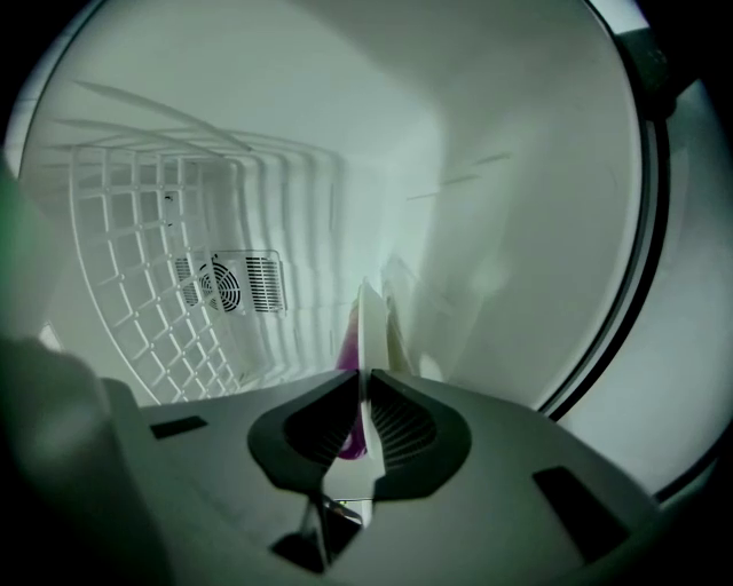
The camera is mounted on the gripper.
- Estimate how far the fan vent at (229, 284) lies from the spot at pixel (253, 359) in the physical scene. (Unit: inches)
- 6.3 inches
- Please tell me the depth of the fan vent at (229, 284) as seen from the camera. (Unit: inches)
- 8.4 inches
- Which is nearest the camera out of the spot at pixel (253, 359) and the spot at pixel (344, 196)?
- the spot at pixel (344, 196)
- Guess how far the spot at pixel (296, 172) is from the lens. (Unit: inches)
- 6.8 inches
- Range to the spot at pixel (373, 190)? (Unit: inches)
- 7.5 inches
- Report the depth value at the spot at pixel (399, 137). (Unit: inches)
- 4.6 inches
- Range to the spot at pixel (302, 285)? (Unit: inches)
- 9.4 inches
